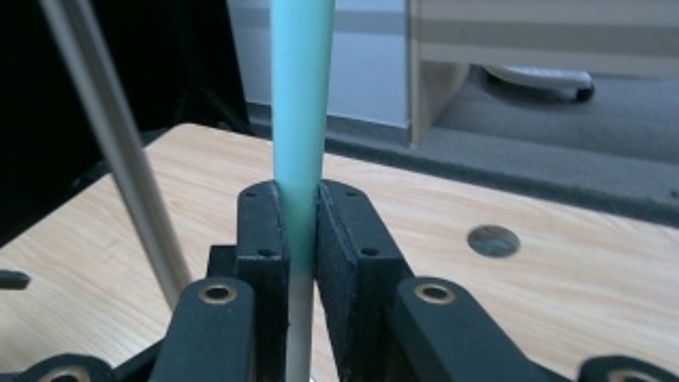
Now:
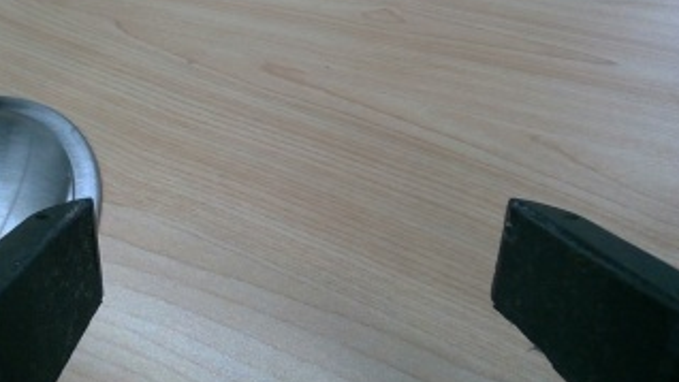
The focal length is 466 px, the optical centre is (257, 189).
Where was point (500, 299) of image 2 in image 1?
on the gripper
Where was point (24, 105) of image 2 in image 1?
hidden
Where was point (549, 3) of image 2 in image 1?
[575, 312]
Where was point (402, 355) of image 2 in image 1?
out of view
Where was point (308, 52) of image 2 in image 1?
hidden
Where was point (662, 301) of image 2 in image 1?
on the gripper
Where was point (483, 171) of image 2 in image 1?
out of view
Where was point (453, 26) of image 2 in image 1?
[515, 325]
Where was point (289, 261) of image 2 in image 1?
out of view
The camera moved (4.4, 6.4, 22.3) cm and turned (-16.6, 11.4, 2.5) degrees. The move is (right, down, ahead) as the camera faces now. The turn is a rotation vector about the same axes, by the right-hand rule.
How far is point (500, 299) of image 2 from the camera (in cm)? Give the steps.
Same point in image 1: it moves with the camera, so can't triangulate
Depth by eye ≈ 9.5 cm
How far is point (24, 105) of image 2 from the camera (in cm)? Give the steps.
Same point in image 1: hidden, so can't triangulate
Depth by eye ≈ 20.9 cm
